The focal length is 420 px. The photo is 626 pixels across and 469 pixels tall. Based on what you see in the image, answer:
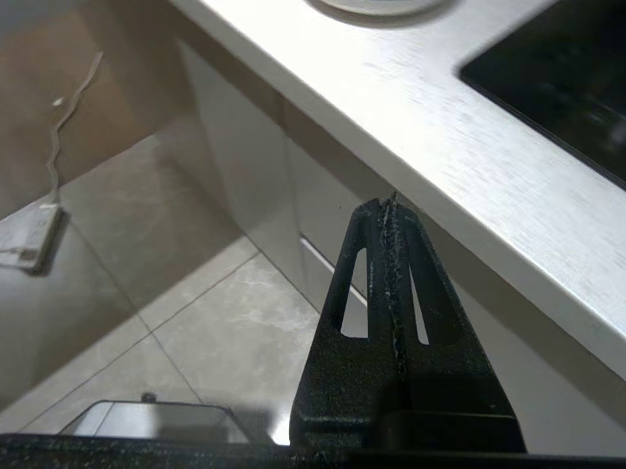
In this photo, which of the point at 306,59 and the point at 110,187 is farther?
the point at 110,187

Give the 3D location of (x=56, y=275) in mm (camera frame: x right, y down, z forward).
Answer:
(-715, 113, 1221)

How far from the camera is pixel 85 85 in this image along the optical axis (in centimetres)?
122.3

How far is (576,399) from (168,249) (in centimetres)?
110.6

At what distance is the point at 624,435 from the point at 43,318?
1279 mm

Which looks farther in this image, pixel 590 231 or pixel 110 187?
pixel 110 187

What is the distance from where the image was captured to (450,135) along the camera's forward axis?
1.104 ft

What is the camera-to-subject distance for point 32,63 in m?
1.100

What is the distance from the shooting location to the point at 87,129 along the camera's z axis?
4.328 ft

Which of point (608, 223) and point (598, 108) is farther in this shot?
point (598, 108)

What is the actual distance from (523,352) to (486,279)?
0.094 metres

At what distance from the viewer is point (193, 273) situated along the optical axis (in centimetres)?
120.9

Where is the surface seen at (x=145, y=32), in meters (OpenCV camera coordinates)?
(-0.278, -0.337, 0.718)

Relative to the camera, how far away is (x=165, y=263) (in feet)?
4.031

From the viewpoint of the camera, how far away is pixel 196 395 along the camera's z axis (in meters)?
1.049

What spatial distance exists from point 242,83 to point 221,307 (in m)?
0.754

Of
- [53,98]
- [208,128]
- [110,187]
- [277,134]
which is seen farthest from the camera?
[110,187]

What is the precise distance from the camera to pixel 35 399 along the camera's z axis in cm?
105.8

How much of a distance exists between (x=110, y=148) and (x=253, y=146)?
968 millimetres

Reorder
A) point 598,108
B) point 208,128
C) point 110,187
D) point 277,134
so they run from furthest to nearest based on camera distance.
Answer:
1. point 110,187
2. point 208,128
3. point 277,134
4. point 598,108

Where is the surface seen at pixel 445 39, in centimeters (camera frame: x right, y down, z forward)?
(12.6, -18.6, 39.1)

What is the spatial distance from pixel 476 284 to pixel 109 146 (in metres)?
1.345

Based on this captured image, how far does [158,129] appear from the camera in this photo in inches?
48.35
